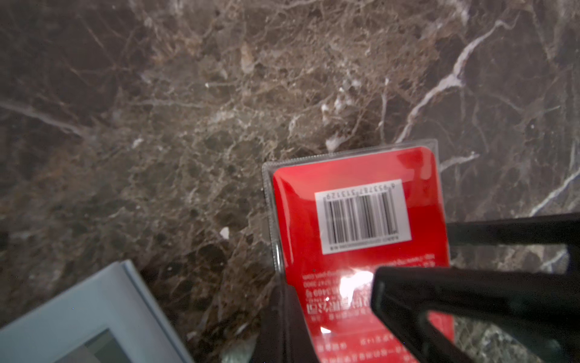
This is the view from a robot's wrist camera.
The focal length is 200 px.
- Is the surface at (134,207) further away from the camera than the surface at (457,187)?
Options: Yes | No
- No
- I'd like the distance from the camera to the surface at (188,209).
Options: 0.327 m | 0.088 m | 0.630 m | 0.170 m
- 0.088 m
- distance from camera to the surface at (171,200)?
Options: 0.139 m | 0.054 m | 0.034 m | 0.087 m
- 0.087 m
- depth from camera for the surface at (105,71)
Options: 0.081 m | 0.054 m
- 0.081 m
